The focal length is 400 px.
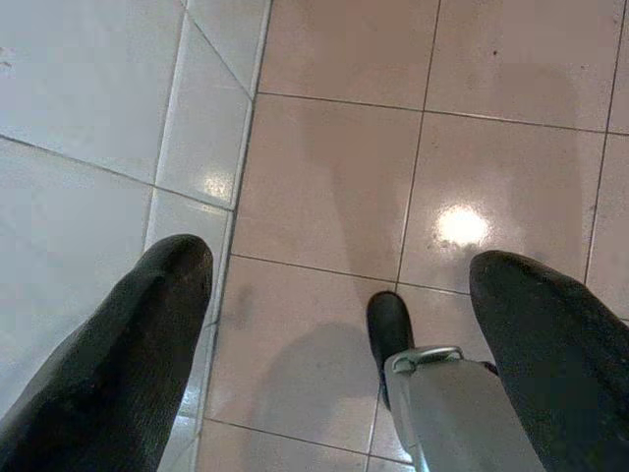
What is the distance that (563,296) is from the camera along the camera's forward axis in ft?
0.227

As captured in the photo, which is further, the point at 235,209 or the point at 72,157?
the point at 235,209

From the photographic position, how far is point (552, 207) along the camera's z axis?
2.005 feet

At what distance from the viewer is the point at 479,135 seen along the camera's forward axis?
62.9 cm

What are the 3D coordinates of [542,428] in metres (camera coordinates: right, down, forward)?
(0.043, 0.037, 0.076)

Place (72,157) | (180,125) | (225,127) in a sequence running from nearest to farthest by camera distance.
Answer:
(72,157) < (180,125) < (225,127)

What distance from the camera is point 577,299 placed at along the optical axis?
0.069m

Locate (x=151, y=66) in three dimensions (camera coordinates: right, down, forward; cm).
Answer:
(-15.4, -15.6, 37.1)

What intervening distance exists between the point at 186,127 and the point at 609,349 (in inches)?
18.02

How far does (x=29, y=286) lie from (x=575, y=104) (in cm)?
72.6

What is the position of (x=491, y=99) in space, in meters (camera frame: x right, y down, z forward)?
(0.277, -0.211, 0.629)

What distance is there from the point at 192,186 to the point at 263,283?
0.780 ft

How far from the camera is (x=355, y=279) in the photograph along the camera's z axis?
2.136 ft

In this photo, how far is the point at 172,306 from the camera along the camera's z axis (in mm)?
73

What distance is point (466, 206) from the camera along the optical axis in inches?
24.72

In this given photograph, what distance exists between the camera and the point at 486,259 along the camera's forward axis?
0.097 m

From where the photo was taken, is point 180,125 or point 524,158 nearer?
point 180,125

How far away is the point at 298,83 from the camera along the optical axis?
672 millimetres

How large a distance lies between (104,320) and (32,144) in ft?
0.847

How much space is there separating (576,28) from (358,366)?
0.631m

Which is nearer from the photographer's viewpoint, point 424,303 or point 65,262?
point 65,262

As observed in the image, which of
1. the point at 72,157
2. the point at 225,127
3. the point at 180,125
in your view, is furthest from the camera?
the point at 225,127

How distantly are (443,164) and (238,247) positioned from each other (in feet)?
1.196
